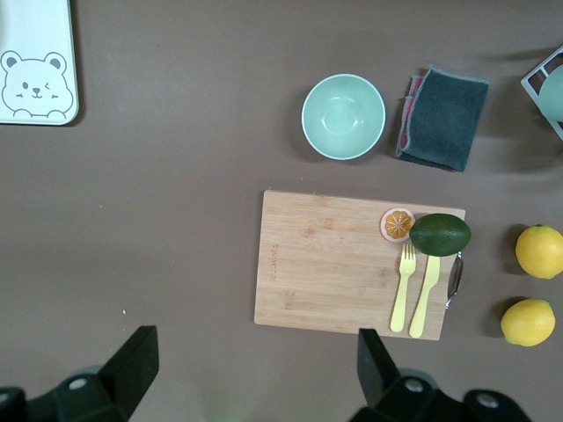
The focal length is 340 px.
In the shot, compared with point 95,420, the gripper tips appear higher.
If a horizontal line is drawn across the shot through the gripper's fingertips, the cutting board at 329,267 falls above it.
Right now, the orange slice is 43.2 cm from the gripper tips.
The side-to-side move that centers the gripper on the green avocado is 24.1 cm right.
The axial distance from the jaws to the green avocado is 33.1 cm.
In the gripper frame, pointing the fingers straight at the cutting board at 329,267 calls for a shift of 9.1 cm right and 8.0 cm down.
